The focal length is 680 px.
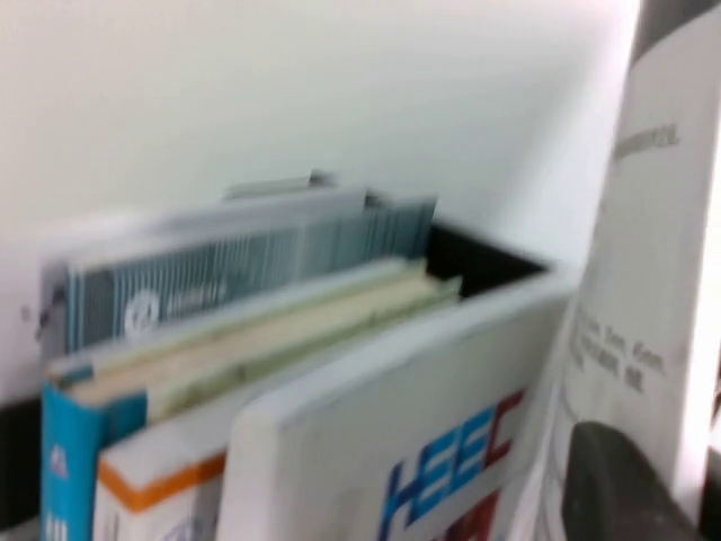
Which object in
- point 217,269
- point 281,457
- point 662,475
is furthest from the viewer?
point 217,269

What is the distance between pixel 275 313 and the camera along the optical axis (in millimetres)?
243

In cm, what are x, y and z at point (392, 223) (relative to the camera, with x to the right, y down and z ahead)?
(1.9, -2.5, 31.3)

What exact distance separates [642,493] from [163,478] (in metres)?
0.12

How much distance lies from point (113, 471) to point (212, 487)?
2.6cm

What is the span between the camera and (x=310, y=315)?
9.78 inches

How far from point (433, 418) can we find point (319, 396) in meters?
0.07

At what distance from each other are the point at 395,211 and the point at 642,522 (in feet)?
0.79

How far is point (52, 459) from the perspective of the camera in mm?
183

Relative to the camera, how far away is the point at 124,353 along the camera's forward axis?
7.96 inches

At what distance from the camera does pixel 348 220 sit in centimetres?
28.6

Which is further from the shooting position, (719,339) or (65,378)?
(65,378)

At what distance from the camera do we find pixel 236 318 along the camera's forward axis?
0.769 ft

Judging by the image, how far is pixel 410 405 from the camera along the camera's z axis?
21.1cm

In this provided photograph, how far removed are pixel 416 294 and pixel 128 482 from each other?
0.15 metres

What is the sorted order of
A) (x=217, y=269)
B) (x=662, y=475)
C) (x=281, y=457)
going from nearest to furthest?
(x=662, y=475)
(x=281, y=457)
(x=217, y=269)

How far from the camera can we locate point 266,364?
220 mm

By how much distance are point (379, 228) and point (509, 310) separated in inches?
3.12

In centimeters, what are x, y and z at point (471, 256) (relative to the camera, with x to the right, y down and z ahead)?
(5.8, -1.1, 33.1)

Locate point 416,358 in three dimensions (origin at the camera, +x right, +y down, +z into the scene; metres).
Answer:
(0.020, 0.024, 0.205)

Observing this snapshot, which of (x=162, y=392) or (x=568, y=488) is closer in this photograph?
(x=568, y=488)

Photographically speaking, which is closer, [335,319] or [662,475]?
[662,475]

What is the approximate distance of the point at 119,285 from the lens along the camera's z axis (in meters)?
0.22
